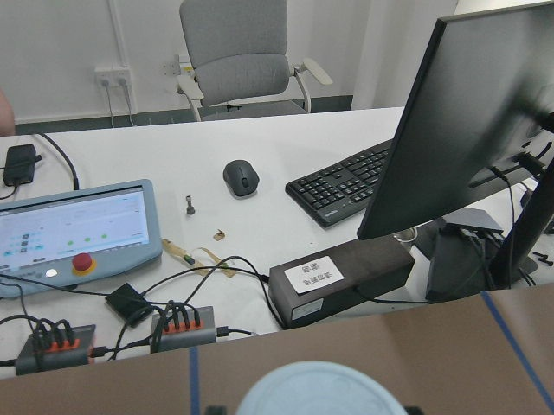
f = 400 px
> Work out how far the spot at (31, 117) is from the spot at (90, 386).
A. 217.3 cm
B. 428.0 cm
A
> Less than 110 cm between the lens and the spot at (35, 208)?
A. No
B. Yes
B
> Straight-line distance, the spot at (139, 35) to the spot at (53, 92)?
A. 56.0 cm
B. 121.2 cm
A
